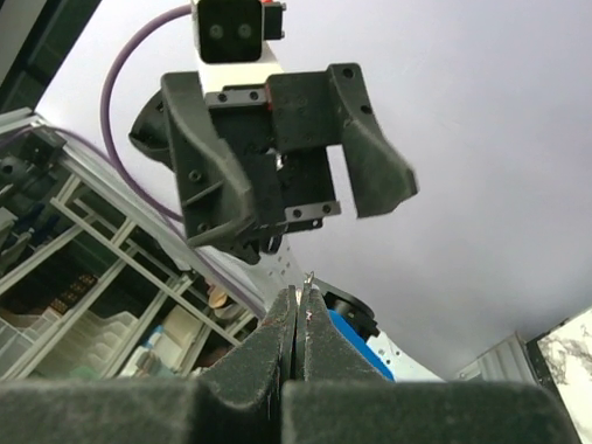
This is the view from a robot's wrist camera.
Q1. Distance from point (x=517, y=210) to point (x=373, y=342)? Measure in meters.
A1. Roughly 0.363 m.

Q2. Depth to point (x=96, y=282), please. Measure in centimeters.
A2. Around 253.7 cm.

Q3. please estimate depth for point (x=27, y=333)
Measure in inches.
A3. 83.2 in or so.

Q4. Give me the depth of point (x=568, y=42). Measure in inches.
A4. The camera is 24.8 in from point (x=568, y=42).

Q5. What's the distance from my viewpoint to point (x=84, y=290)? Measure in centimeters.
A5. Around 246.7 cm.

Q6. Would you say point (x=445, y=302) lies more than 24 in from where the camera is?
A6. yes

